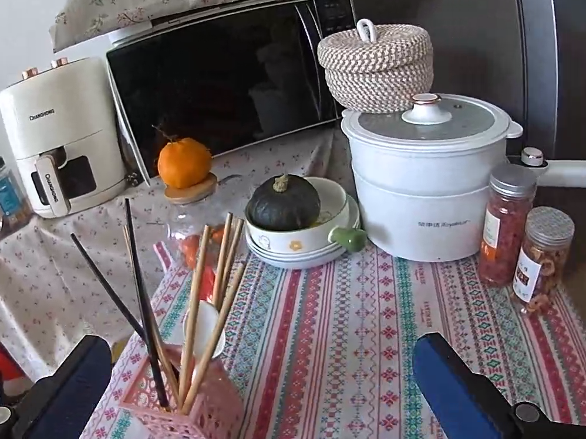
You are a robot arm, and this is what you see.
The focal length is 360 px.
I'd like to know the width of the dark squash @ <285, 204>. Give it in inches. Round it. 4 in
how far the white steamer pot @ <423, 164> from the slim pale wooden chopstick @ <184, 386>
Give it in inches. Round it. 13 in
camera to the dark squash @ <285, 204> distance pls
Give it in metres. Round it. 0.48 m
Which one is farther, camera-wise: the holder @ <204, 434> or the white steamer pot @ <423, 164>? the white steamer pot
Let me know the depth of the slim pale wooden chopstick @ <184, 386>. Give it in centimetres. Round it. 27 cm
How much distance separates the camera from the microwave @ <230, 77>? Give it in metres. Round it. 0.57 m
